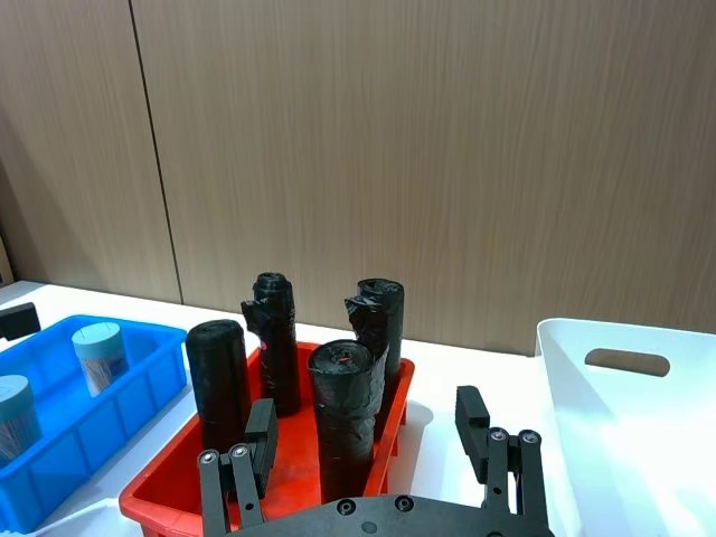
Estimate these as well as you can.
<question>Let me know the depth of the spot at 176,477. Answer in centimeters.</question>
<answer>The spot at 176,477 has a depth from the camera of 35.7 cm.</answer>
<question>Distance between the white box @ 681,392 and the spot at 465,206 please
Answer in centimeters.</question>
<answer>The distance separating the white box @ 681,392 and the spot at 465,206 is roughly 30.3 cm.</answer>
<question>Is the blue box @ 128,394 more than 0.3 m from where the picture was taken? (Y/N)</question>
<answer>Y.</answer>
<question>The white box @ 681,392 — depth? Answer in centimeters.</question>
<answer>The range from the camera to the white box @ 681,392 is 44.2 cm.</answer>
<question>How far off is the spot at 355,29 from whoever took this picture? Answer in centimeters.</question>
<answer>The spot at 355,29 lies at roughly 52.4 cm from the camera.</answer>
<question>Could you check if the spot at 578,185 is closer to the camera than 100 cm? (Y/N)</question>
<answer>Y.</answer>
